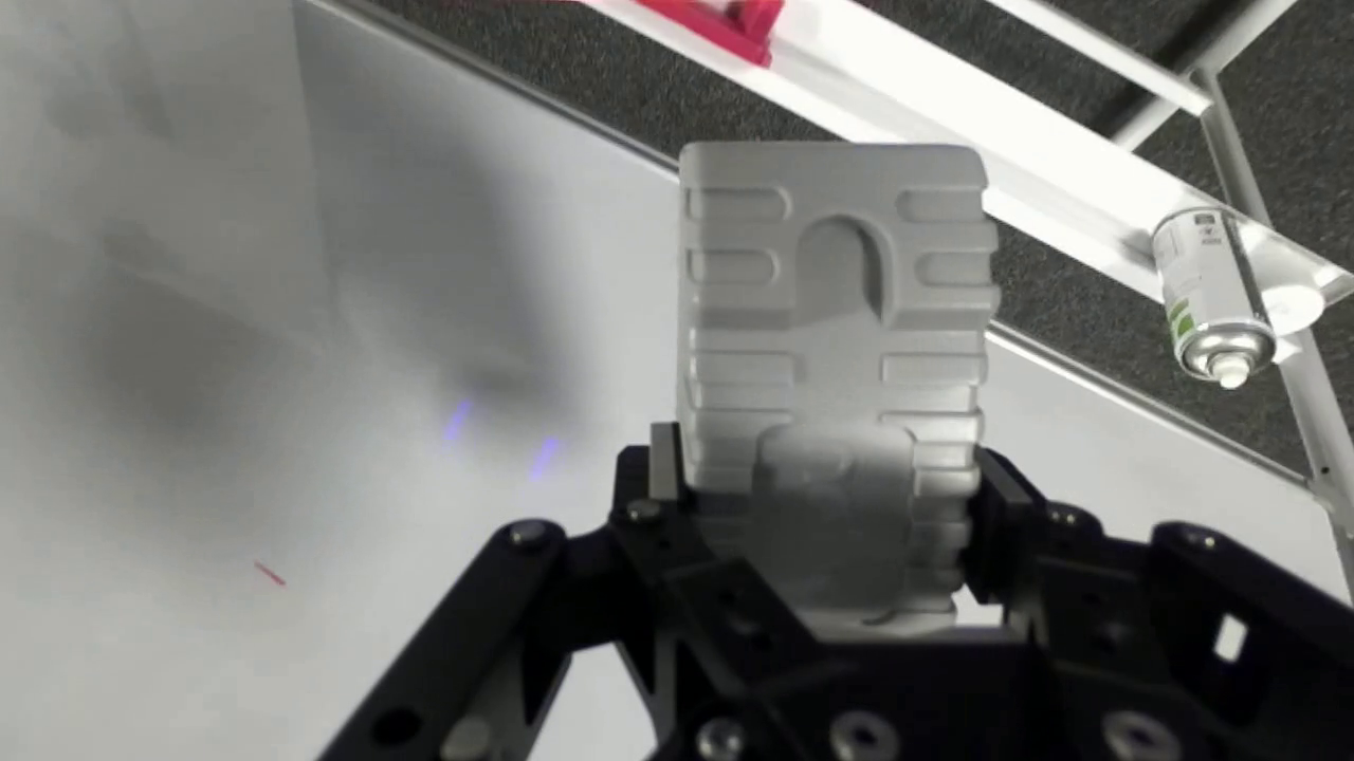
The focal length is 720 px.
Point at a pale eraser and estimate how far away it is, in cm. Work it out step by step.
Pixel: (836, 348)
Edge pixels: (834, 624), (839, 142)
Apparent span = √((839 − 834)² + (624 − 142)²) = 482 px
True span ≈ 9.4 cm
Distance = focal length × true span / apparent span = 720 × 9.4 / 482 = 14.0 cm
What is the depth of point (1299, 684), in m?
0.10
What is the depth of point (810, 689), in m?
0.08
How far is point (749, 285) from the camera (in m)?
0.13
